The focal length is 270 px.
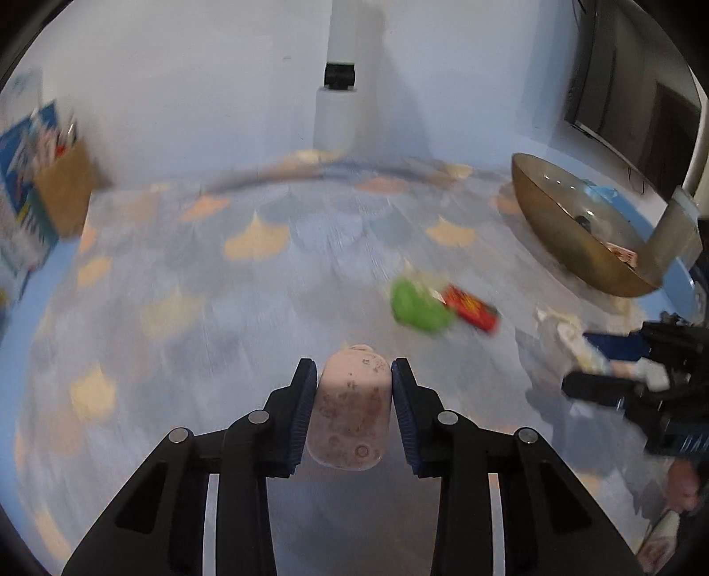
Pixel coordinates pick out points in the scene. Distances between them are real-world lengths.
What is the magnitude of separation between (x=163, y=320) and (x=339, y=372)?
14.0 centimetres

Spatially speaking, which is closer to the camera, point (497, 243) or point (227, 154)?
point (497, 243)

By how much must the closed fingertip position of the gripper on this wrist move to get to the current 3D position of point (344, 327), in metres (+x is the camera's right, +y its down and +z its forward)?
(-0.004, -0.015, 0.046)

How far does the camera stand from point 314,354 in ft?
0.530

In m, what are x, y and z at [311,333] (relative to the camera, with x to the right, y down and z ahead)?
(-0.025, 0.024, 0.171)

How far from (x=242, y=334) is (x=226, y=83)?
1.011 feet

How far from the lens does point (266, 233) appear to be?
0.221 metres

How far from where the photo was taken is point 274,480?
0.363 feet

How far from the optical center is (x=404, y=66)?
261 mm

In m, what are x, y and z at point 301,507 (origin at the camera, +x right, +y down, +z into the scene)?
(-0.024, 0.104, 0.103)

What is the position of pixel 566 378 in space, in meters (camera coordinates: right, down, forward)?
(0.116, 0.044, 0.108)

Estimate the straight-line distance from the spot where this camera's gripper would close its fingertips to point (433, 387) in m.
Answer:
0.059

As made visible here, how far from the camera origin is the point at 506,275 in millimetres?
227

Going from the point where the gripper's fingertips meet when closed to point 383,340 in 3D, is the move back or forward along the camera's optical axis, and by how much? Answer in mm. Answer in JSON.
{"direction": "forward", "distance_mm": 42}

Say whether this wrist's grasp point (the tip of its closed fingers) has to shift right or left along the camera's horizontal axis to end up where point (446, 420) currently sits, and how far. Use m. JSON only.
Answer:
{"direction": "right", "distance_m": 0.029}

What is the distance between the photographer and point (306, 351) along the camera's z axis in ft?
0.533

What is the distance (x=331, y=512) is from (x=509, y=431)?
0.377 feet

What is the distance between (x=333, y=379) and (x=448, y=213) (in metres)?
0.242

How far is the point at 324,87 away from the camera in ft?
0.724

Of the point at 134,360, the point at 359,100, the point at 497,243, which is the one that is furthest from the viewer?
the point at 359,100

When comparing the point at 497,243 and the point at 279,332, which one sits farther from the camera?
the point at 497,243

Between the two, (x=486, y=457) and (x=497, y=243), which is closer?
(x=486, y=457)

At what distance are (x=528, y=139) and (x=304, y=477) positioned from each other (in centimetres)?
57.7

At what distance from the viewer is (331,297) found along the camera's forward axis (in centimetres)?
19.1

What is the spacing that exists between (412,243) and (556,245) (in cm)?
15.7

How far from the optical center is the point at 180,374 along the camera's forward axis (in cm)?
14.1

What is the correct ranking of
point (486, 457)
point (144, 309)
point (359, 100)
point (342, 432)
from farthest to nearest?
point (359, 100), point (144, 309), point (342, 432), point (486, 457)
